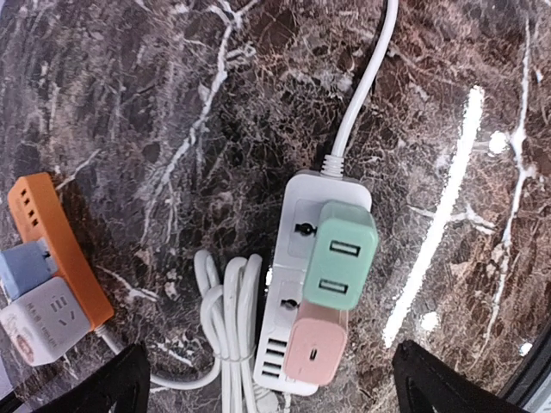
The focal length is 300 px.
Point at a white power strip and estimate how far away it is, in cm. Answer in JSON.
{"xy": [308, 189], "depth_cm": 16.1}
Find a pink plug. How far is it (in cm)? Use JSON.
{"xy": [316, 344], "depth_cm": 13.0}
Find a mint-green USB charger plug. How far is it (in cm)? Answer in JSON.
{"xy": [347, 238], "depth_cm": 11.6}
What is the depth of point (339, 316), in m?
0.130
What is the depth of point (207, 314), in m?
0.176
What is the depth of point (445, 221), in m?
0.177
